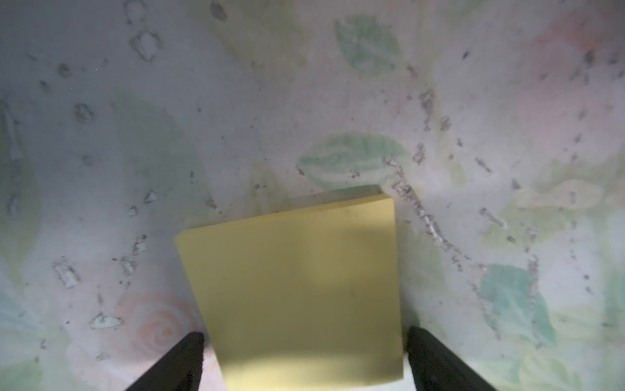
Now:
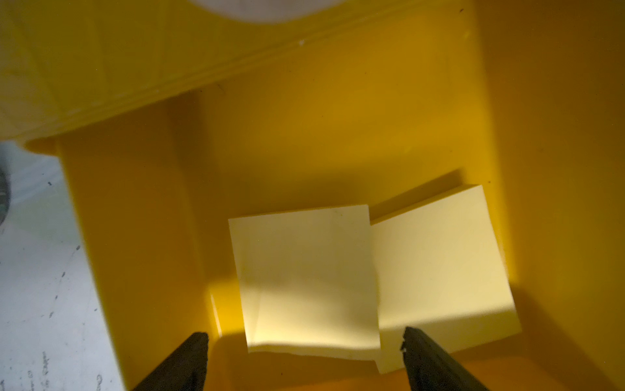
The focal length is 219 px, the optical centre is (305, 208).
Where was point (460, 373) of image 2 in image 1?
on the gripper
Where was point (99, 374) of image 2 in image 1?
out of view
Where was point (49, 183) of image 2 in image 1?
out of view
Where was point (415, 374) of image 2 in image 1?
on the gripper
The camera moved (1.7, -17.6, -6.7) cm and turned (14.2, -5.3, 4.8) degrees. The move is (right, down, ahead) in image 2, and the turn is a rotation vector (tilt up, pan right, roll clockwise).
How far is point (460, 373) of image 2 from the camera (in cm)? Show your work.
Match in image 1: it moves with the camera, so can't triangulate
Depth by eye ~ 6.6 cm
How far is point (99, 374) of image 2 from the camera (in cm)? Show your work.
Match in image 1: out of view, so can't triangulate
Depth by eye ~ 15.2 cm
